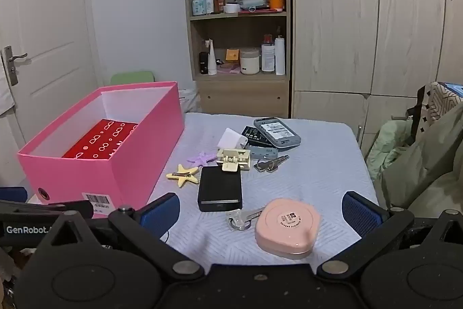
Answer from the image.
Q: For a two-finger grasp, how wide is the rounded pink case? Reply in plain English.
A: The physical width of the rounded pink case comes out to 6.4 centimeters.
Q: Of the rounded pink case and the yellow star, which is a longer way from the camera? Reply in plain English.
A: Measured from the camera, the farther of the rounded pink case and the yellow star is the yellow star.
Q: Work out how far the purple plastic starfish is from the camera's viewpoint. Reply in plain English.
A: As far as I can tell, the purple plastic starfish is 40.9 centimeters from the camera.
